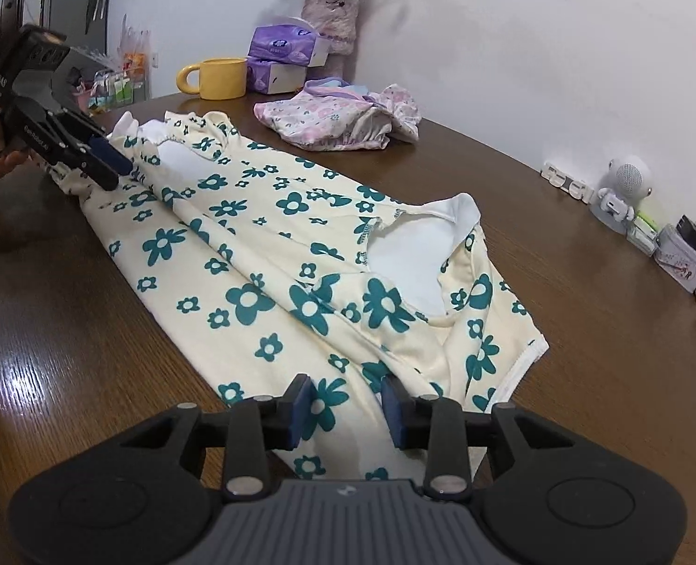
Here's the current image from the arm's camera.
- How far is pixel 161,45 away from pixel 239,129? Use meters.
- 1.430 m
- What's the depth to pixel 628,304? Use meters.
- 0.295 m
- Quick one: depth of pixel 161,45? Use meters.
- 1.218 m
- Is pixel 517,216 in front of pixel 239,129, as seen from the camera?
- Yes
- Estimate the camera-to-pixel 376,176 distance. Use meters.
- 0.383 m
